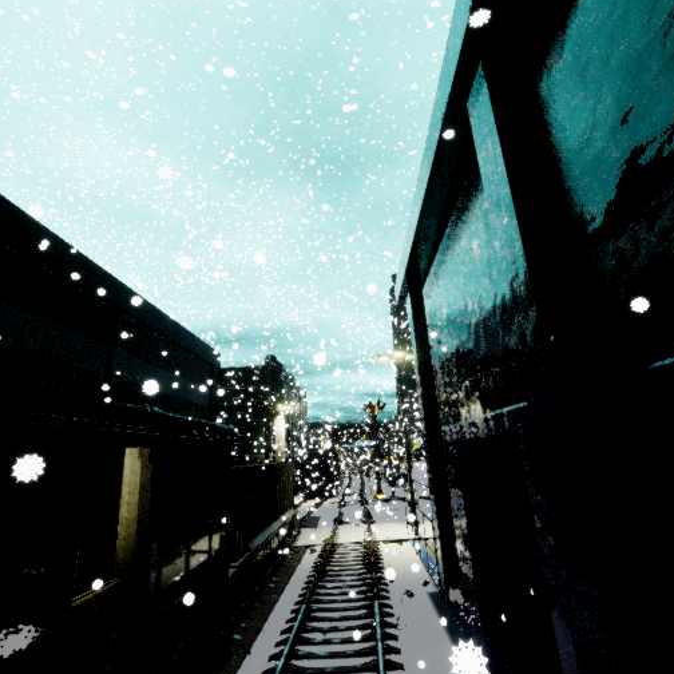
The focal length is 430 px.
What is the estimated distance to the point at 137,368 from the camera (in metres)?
17.5

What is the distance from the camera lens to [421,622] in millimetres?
12266

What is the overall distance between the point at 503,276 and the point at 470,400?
474cm

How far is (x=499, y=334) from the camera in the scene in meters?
8.06

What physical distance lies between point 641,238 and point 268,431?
43.5 metres

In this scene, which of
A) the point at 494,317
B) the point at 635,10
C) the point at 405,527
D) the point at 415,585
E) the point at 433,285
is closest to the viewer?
the point at 635,10

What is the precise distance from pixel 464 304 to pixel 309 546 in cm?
1790

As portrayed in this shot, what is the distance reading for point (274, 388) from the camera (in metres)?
50.5

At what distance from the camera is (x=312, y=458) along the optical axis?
158 ft

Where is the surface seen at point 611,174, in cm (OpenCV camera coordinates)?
(283, -168, 426)

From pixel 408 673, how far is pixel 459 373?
6543 millimetres

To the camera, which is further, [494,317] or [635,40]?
[494,317]

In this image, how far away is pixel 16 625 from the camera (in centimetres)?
460

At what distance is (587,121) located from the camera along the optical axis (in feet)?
15.0

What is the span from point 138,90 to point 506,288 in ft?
26.4

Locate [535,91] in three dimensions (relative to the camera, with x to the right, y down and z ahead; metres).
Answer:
(2.76, -3.42, 5.67)

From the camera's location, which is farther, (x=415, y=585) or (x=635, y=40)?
(x=415, y=585)

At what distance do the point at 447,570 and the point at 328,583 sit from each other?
4.82m

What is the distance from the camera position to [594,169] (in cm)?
454

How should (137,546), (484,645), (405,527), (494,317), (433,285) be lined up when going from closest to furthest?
(494,317)
(484,645)
(137,546)
(433,285)
(405,527)

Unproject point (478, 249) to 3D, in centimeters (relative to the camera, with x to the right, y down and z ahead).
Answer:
(297, -187, 885)

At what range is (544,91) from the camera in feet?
17.8

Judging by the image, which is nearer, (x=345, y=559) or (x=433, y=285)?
(x=433, y=285)
